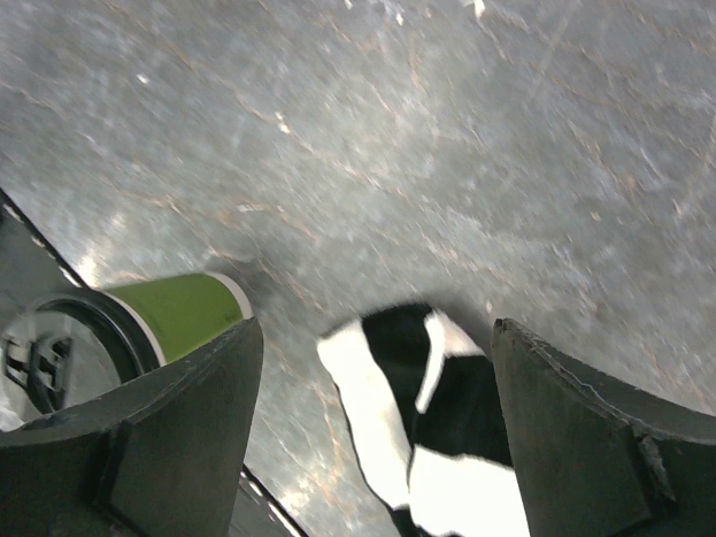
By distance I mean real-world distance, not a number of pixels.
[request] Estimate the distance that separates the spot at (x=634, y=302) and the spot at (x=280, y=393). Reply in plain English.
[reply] roughly 0.233 m
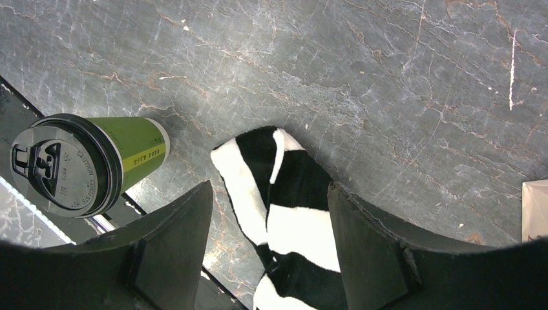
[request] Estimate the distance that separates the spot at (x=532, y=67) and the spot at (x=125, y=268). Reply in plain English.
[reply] roughly 0.334 m
